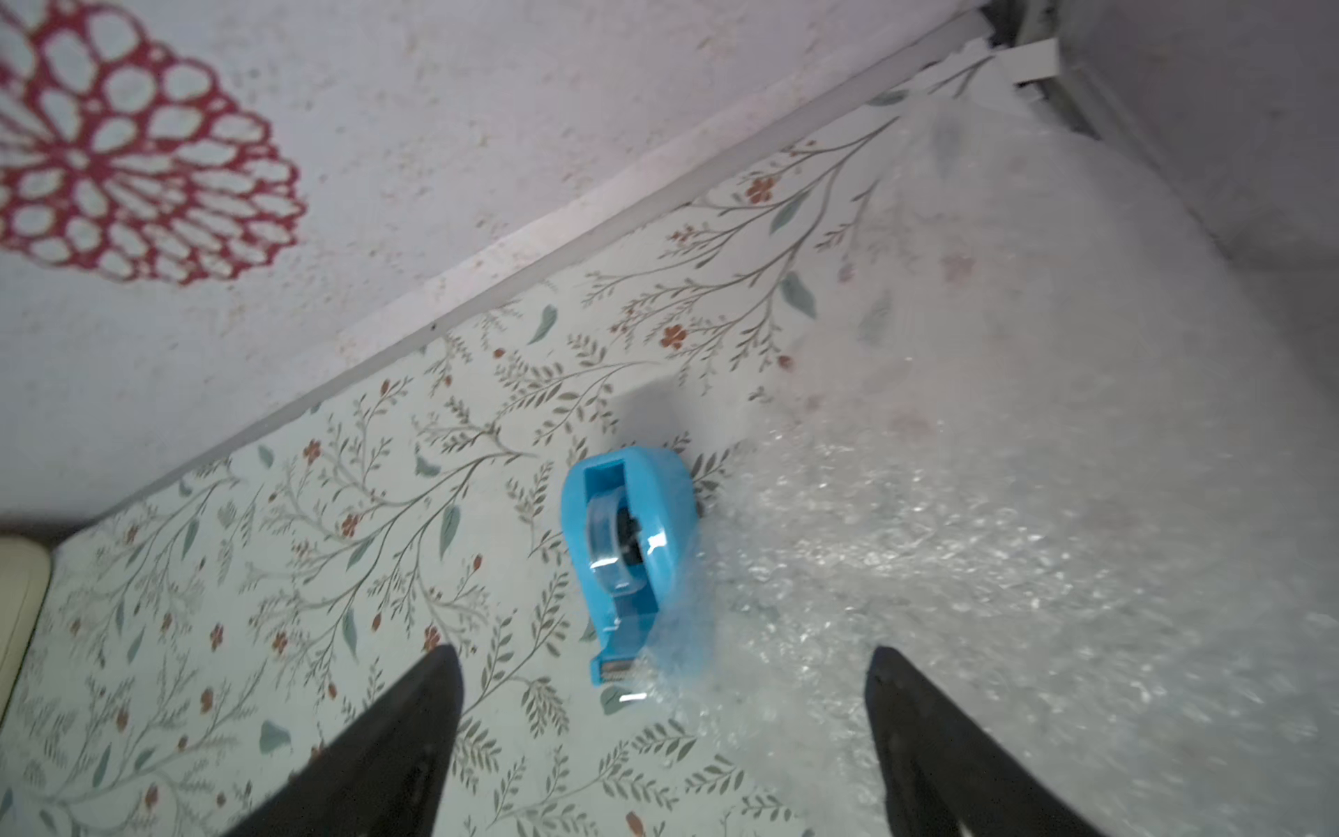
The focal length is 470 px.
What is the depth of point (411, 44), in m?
0.217
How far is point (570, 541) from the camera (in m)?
0.215
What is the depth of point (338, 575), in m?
0.321
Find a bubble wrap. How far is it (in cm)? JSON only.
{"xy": [1029, 492], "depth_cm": 18.9}
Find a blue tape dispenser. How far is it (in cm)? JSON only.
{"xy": [630, 507], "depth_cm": 21.0}
